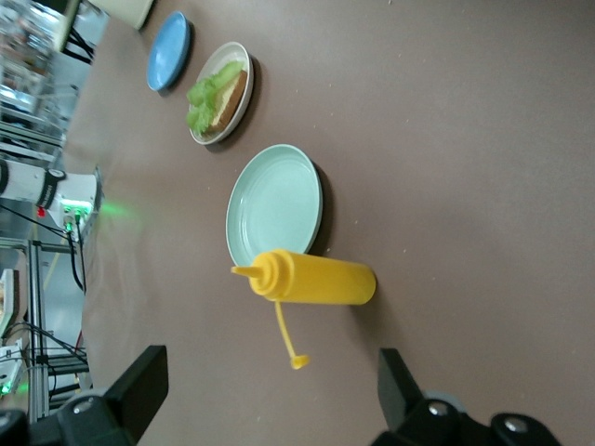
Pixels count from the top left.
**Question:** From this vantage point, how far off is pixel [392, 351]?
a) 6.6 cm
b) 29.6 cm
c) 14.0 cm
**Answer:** c) 14.0 cm

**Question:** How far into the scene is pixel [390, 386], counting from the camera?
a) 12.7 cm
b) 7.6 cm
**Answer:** a) 12.7 cm

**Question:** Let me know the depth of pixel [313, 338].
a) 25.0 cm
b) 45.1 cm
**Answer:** b) 45.1 cm

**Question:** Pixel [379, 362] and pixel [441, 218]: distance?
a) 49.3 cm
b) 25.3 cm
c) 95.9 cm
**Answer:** b) 25.3 cm

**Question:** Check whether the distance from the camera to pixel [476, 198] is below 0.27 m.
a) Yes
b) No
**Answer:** b) No

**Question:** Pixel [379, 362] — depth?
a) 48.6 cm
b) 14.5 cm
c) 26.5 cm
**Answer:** b) 14.5 cm

